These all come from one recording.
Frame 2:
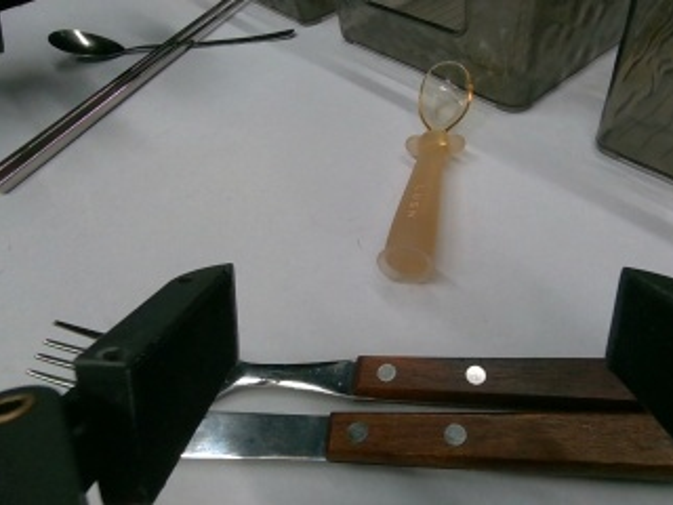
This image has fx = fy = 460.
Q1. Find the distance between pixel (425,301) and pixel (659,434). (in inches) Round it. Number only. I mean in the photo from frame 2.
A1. 3

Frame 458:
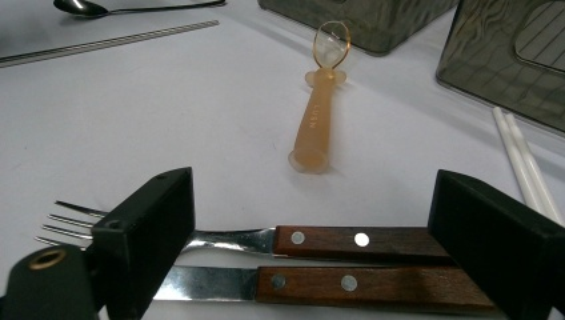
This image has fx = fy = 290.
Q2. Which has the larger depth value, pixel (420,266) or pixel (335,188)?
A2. pixel (335,188)

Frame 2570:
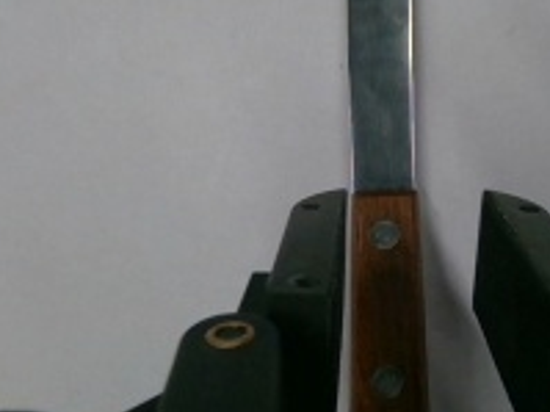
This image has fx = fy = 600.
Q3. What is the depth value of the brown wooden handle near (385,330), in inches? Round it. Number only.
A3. 4

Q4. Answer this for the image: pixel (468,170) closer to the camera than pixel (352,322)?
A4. No

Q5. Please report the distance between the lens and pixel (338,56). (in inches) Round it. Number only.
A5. 5

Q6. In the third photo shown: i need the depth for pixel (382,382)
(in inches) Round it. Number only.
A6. 3

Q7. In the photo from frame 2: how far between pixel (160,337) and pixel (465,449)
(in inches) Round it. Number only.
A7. 3

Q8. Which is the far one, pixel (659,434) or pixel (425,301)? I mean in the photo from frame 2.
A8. pixel (425,301)

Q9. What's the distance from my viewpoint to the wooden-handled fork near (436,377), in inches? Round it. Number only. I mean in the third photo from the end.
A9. 5

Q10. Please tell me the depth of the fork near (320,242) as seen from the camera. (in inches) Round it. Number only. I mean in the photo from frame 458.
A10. 5

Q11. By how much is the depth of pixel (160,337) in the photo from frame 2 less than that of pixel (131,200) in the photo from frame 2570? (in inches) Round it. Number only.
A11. 3

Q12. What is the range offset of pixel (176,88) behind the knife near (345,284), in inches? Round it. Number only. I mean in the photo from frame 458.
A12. 4

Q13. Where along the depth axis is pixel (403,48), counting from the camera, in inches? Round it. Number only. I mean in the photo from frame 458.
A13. 9

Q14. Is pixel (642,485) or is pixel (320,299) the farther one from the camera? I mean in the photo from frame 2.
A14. pixel (320,299)

